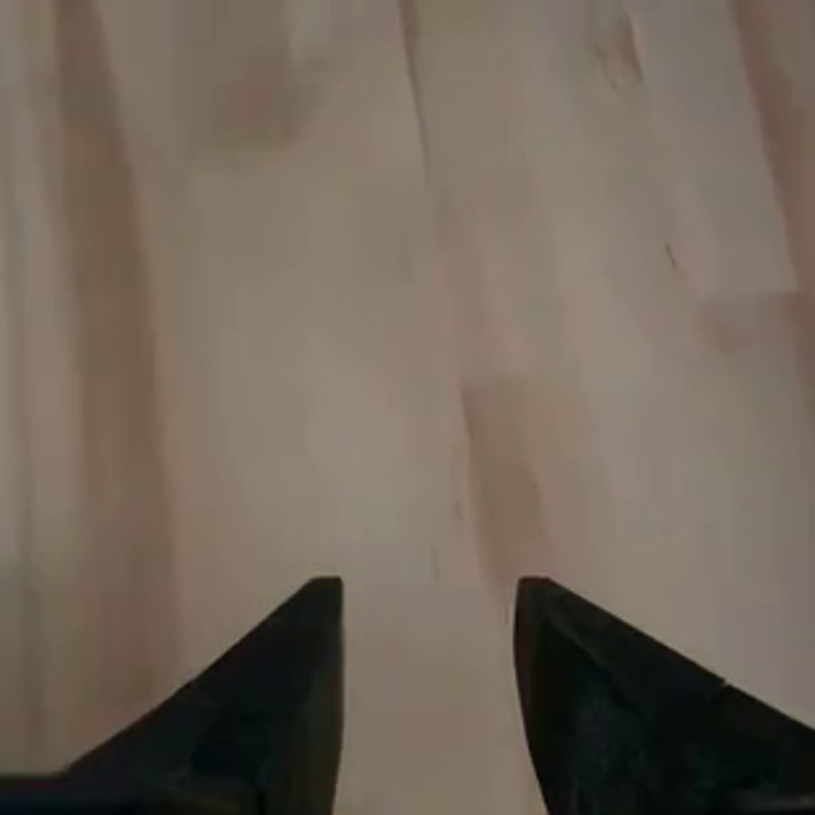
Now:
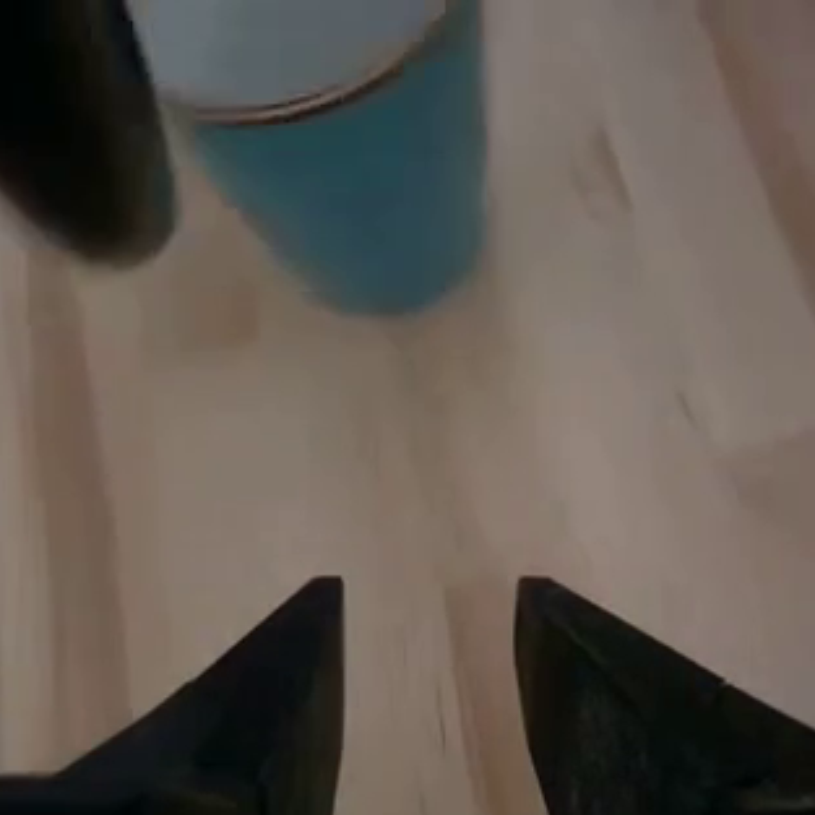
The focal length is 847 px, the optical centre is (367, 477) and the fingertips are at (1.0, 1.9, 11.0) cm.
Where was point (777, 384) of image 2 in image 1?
[744, 253]
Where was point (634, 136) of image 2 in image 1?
[649, 22]
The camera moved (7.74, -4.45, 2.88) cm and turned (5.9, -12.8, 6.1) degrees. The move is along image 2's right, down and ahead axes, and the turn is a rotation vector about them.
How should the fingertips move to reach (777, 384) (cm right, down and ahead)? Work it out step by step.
Match in image 1: (744, 253)
Lens distortion: small
Without the rotation = (744, 253) rotated by (-5.9, 12.8, -6.1) degrees = (960, 268)
Shift in x = 960 - 777 = 183 px
Pixels from centre = 960 - 367 = 593 px
Depth = (focal length * move right - pixels from centre * move ahead) / shift = (847 * 7.74 - 593 * 2.88) / 183 = (6555.78 - 1707.84) / 183 = 4847.94 / 183 = 26.5 cm
Right of the camera = (x - centre x) * depth / focal length = (777 - 367) * 26.5 / 847 = 12.8 cm
Down from the camera = (y - centre y) * depth / focal length = (384 - 477) * 26.5 / 847 = -2.9 cm
Offset = (right, down, depth) - fingertips = (12.8, -2.9, 26.5) - (1.0, 1.9, 11.0) = (11.8, -4.8, 15.5) cm
Is that point where the fingertips would close? no
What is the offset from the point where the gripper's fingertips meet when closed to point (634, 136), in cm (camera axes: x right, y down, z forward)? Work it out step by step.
Match in image 1: (649, 22)
Lens distortion: small
Without the rotation = (649, 22) rotated by (-5.9, 12.8, -6.1) degrees = (807, 53)
Shift in x = 807 - 634 = 173 px
Pixels from centre = 807 - 367 = 440 px
Depth = (focal length * move right - pixels from centre * move ahead) / shift = (847 * 7.74 - 440 * 2.88) / 173 = (6555.78 - 1267.2) / 173 = 5288.58 / 173 = 30.6 cm
Right of the camera = (x - centre x) * depth / focal length = (634 - 367) * 30.6 / 847 = 9.6 cm
Down from the camera = (y - centre y) * depth / focal length = (136 - 477) * 30.6 / 847 = -12.3 cm
Offset = (right, down, depth) - fingertips = (9.6, -12.3, 30.6) - (1.0, 1.9, 11.0) = (8.6, -14.2, 19.6) cm
Is that point where the fingertips would close? no
